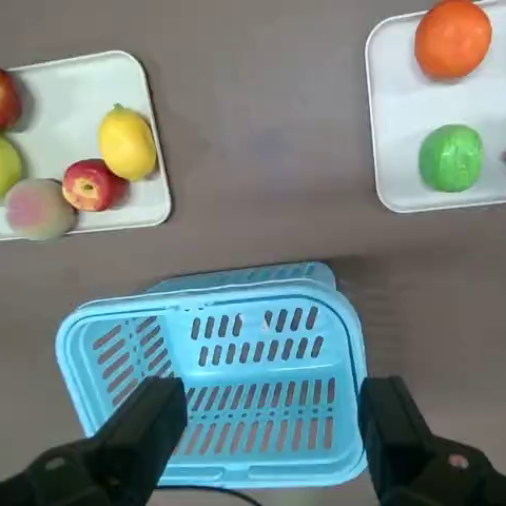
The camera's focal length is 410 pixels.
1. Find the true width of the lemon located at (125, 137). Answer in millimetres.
Approx. 62 millimetres
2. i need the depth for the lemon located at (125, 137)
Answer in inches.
Approx. 18.6 inches
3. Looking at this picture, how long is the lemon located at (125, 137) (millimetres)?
Approx. 89 millimetres
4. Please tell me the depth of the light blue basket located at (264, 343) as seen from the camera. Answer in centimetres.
Approx. 59.5 centimetres
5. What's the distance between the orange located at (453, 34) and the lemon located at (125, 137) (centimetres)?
Approx. 36.8 centimetres
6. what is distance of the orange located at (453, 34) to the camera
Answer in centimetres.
Approx. 39.0 centimetres
